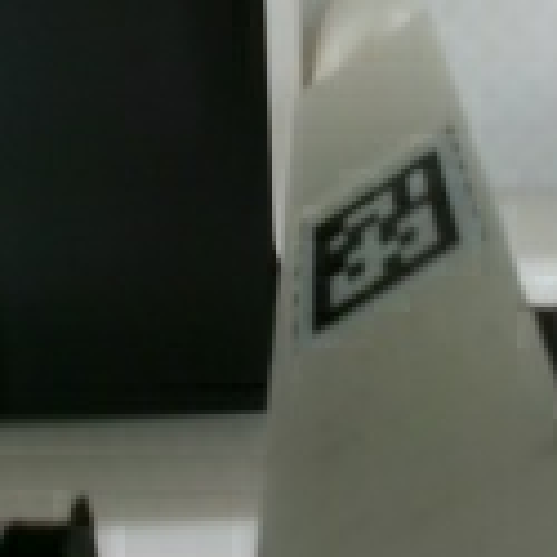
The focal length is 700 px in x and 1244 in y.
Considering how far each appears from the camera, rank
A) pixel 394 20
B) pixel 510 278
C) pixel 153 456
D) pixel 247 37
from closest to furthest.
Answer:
pixel 510 278, pixel 394 20, pixel 247 37, pixel 153 456

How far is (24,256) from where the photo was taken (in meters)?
0.21

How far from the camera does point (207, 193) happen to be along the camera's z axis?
200mm

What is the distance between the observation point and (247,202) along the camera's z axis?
7.85 inches

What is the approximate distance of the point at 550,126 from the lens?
0.603 ft

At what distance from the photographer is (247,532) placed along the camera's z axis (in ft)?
0.62

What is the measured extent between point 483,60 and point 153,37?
8.8cm

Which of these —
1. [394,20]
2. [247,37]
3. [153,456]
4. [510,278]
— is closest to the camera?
[510,278]

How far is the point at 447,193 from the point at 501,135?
8.8cm

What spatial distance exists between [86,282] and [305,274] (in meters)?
0.12

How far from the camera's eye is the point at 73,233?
8.10 inches

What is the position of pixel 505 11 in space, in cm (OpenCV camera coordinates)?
(5.9, -3.9, 17.8)

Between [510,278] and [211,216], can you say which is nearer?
[510,278]

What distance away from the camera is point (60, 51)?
19.3 cm

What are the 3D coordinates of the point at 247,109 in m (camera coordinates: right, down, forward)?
(-0.009, -0.026, 0.193)

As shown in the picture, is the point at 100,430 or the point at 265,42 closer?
the point at 265,42

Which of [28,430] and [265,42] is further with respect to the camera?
[28,430]

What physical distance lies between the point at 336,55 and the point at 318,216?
5.7cm

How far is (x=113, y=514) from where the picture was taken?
7.73 inches

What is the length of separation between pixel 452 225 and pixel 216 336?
12.0cm

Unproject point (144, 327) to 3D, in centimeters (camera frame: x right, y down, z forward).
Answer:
(-3.9, 0.8, 21.2)

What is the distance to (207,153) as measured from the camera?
0.20 metres

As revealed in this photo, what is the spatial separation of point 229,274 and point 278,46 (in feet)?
0.14
